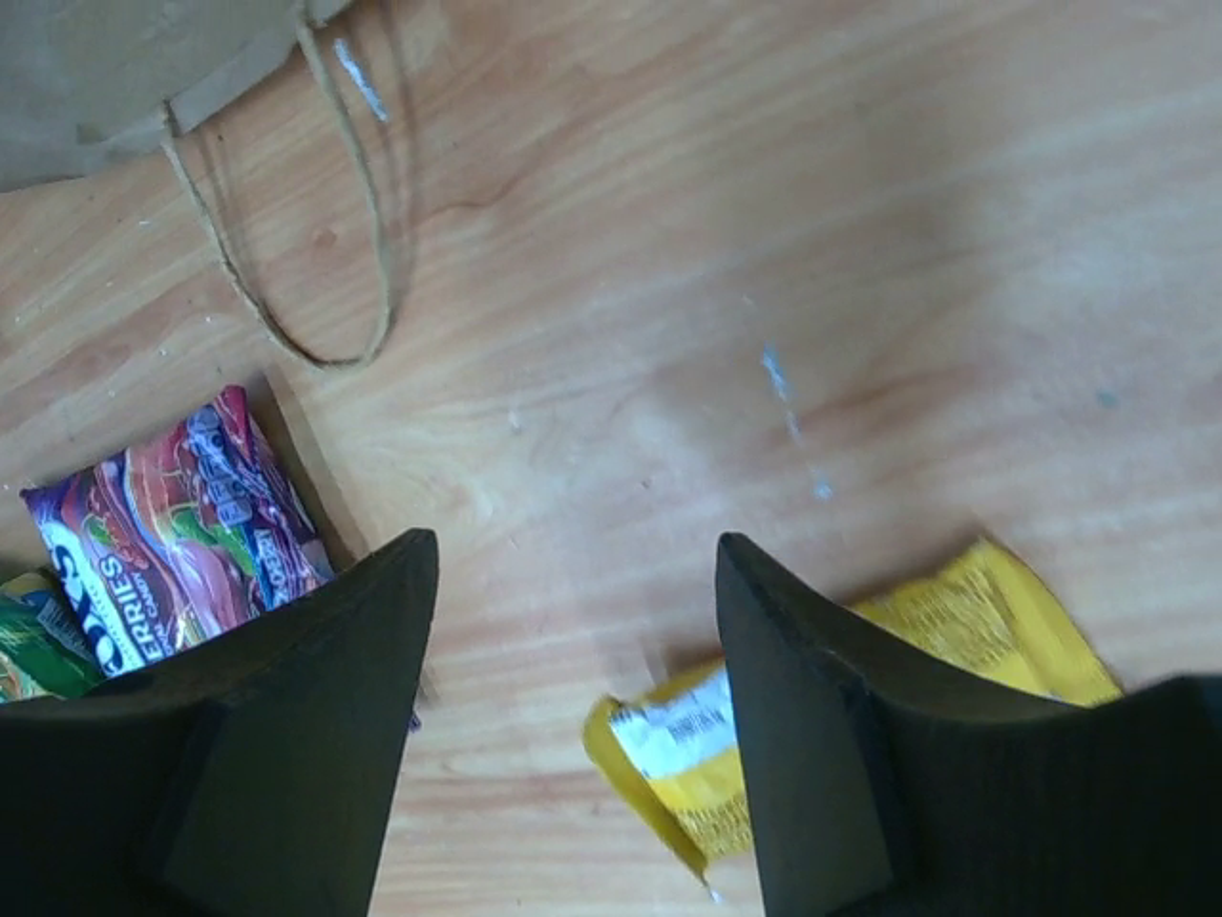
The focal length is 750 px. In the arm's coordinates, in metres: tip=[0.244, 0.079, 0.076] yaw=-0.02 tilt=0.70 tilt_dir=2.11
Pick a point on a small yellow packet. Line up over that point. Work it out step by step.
Small yellow packet: at (982, 616)
Where the gripper would land: (673, 466)
Gap right in the image ≈ 0.078 m
Gap up in the image ≈ -0.020 m
Image right, in the arm's axes = (cos(yaw), sin(yaw)) = (cos(-0.02), sin(-0.02)) = (1.000, -0.020)
Image up, in the arm's axes = (-sin(yaw), cos(yaw)) = (0.020, 1.000)
Move = gap right * image right + gap up * image up = 0.078 * (1.000, -0.020) + (-0.020) * (0.020, 1.000) = (0.078, -0.022) m
Goal = tip + move = (0.244, 0.079) + (0.078, -0.022) = (0.322, 0.057) m
Length of the move = sqrt(0.078^2 + (-0.022)^2) = 0.081 m
Lined up before moving (within 0.02 m)? 0.081 >= 0.02, so no
